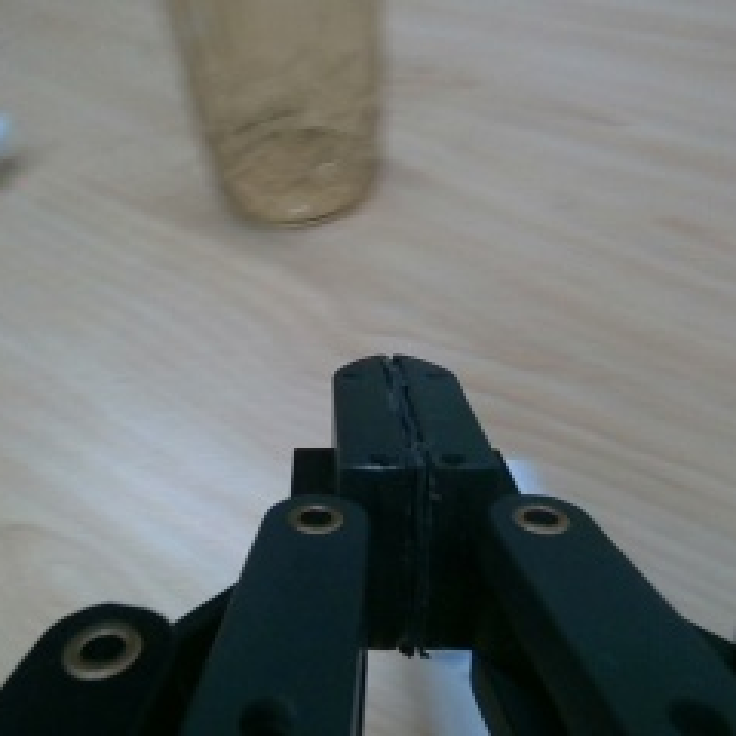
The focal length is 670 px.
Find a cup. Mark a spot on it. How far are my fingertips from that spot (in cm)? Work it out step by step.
Where the fingertips would meet: pixel (385, 419), depth ≈ 11.2 cm
Cup: pixel (283, 53), depth ≈ 21.1 cm
Forward = object depth - fingertip depth = 21.1 - 11.2 = 9.9 cm
Right of the fingertips ≈ -2.4 cm
Down from the fingertips ≈ -10.9 cm
Distance = √(forward² + right² + down²) = √(9.9² + (-2.4)² + (-10.9)²) = 14.9 cm
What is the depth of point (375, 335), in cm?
23.0
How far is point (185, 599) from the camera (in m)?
0.180
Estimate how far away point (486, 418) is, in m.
0.206
